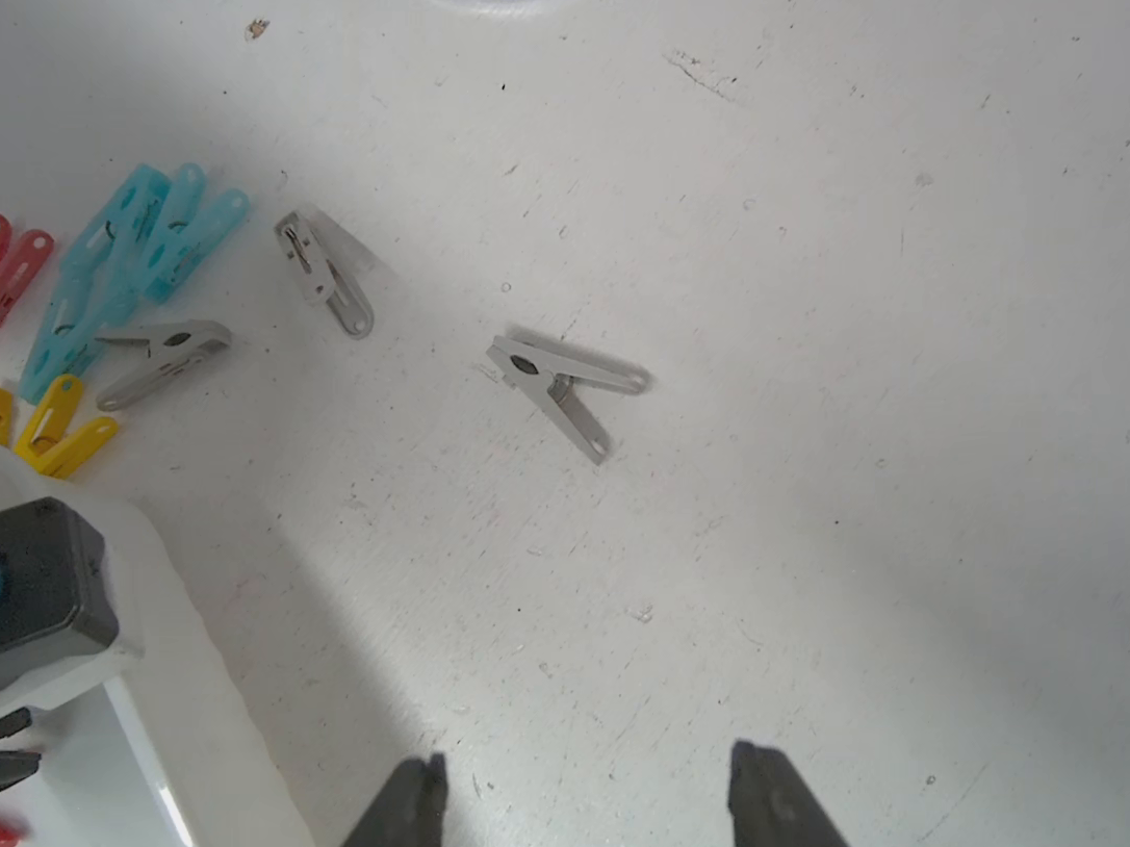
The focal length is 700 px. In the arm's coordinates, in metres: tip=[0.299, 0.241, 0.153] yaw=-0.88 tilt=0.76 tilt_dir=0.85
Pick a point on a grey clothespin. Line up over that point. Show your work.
Grey clothespin: pixel (543, 371)
Going straight down, the gripper lands at: (604, 665)
Error right in the image ≈ -0.019 m
Error up in the image ≈ 0.092 m
Image right, in the arm's axes = (cos(yaw), sin(yaw)) = (cos(-0.88), sin(-0.88)) = (0.637, -0.771)
Image up, in the arm's axes = (-sin(yaw), cos(yaw)) = (0.771, 0.637)
Move = error right * image right + error up * image up = -0.019 * (0.637, -0.771) + 0.092 * (0.771, 0.637) = (0.059, 0.073) m
Target = tip + move = (0.299, 0.241) + (0.059, 0.073) = (0.358, 0.314) m
Distance to move = sqrt(0.059^2 + 0.073^2) = 0.094 m
Lined up already (within 0.02 m)? 0.094 >= 0.02, so no
